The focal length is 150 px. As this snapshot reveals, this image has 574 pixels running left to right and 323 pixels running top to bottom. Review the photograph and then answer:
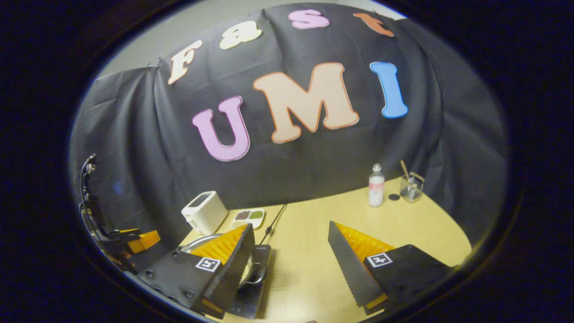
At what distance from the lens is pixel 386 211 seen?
427mm

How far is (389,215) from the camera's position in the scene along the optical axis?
398 millimetres

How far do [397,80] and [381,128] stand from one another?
29.0 centimetres

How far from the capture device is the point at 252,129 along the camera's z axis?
58.2 centimetres

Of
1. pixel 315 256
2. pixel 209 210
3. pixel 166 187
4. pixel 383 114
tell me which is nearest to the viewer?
pixel 315 256

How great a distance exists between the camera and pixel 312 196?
0.674 meters

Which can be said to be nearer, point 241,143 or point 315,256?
point 315,256

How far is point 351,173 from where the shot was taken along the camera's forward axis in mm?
606

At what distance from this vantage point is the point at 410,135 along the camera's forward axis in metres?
0.498

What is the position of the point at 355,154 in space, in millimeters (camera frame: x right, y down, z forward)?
(287, -35, 573)

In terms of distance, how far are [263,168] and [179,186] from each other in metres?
0.615

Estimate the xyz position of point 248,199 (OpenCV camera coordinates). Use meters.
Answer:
(-0.201, 0.222, 0.715)

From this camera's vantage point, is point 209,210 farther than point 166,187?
No

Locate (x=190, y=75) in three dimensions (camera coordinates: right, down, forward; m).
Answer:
(-0.500, -0.515, 0.512)

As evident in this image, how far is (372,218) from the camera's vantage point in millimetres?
426

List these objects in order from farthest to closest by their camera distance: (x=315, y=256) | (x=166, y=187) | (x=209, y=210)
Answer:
(x=166, y=187), (x=209, y=210), (x=315, y=256)

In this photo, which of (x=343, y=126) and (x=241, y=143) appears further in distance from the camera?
(x=241, y=143)

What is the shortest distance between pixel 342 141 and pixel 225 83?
1.898ft

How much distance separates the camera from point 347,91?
48.2cm

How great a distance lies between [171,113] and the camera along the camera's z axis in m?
0.595

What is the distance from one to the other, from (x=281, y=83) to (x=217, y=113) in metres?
0.309

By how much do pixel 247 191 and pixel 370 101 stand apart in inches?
28.83

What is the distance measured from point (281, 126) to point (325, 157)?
9.00 inches
